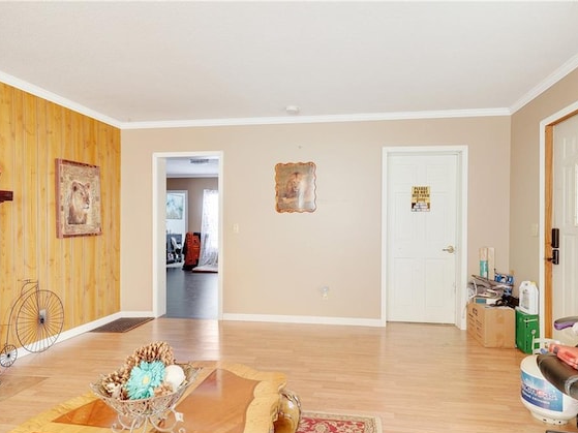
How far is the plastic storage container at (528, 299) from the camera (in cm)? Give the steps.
Edges: (528, 280), (528, 314)
Actual span ≈ 31.3 cm
Apparent span = 314 − 280 = 34 px
Focal length ≈ 360 px
Depth = focal length × actual span ÷ apparent span = 360 × 31.3 ÷ 34 = 331.4 cm
